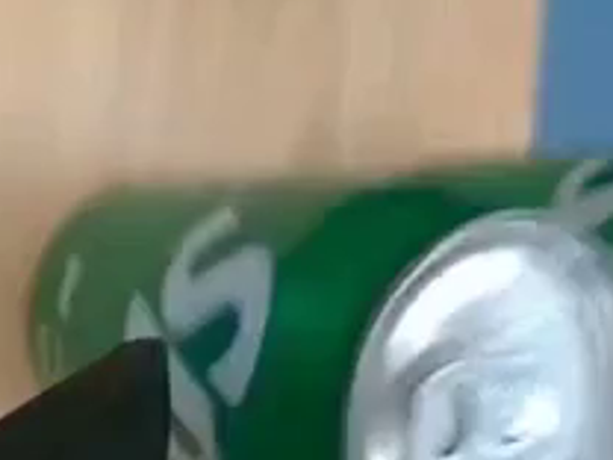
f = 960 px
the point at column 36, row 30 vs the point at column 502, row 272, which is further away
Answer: the point at column 36, row 30
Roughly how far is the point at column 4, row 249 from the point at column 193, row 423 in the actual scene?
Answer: 7.2cm
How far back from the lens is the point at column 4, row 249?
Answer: 19.5cm
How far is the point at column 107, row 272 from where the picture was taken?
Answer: 17.4cm
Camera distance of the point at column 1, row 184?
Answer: 19.4cm
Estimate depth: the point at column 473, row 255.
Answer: 13.1cm
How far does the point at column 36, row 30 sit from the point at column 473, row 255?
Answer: 11.1cm
